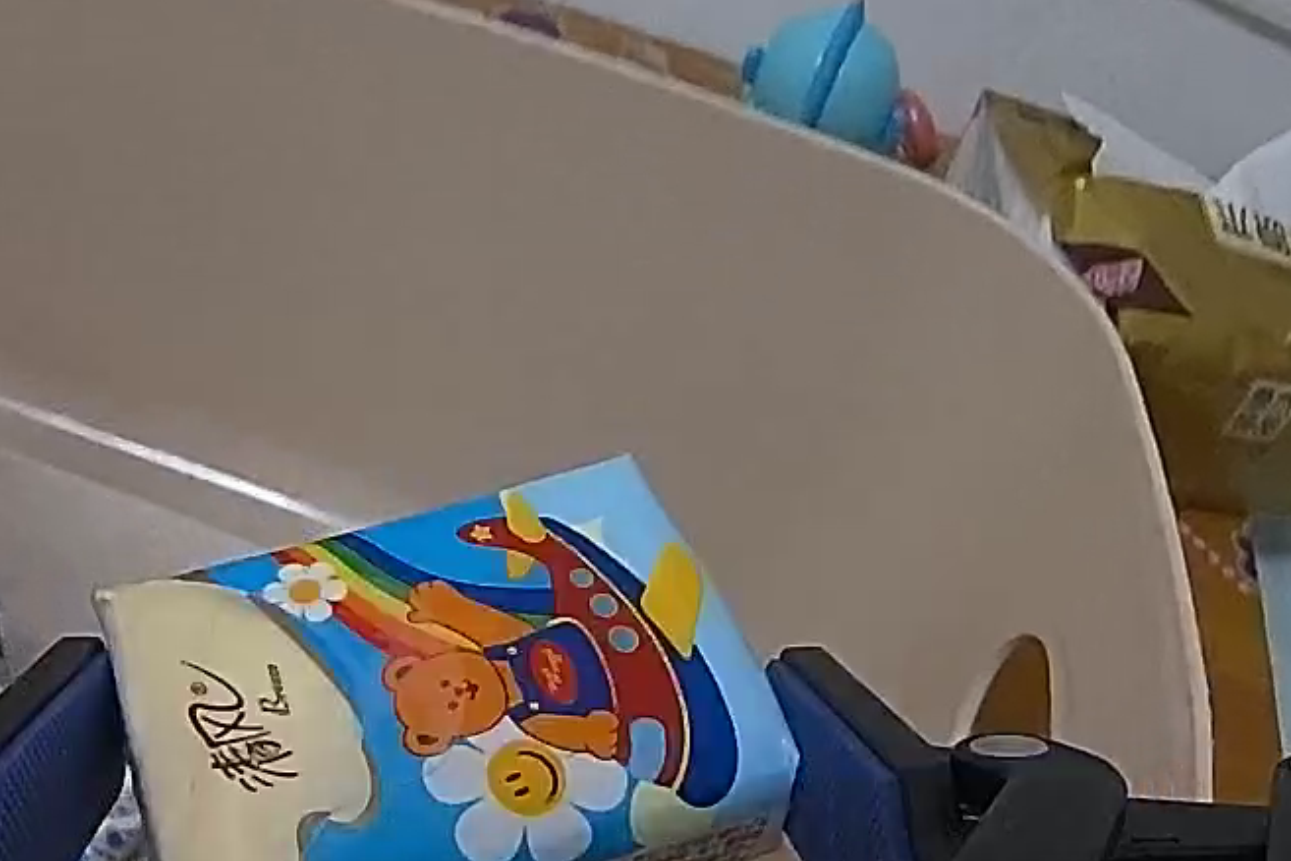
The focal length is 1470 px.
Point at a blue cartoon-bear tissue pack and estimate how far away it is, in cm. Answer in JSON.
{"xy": [498, 716], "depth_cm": 12.8}
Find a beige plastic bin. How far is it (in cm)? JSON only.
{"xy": [148, 244], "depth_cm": 28.6}
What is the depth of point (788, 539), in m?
0.273
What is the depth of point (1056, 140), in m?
0.377
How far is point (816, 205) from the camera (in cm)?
24.4
